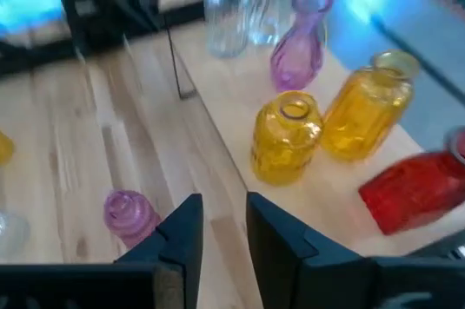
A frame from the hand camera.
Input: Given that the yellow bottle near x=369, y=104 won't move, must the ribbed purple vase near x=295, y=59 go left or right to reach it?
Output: right
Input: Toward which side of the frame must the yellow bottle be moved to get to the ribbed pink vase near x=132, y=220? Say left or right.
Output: left
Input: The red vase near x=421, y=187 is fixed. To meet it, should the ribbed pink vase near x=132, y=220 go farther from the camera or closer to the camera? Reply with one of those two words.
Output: closer
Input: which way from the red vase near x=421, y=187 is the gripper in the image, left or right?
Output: left
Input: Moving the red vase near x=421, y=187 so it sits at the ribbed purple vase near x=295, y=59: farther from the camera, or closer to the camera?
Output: farther
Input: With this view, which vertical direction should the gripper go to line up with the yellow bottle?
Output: up
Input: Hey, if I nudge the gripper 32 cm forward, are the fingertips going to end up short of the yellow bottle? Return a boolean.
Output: False
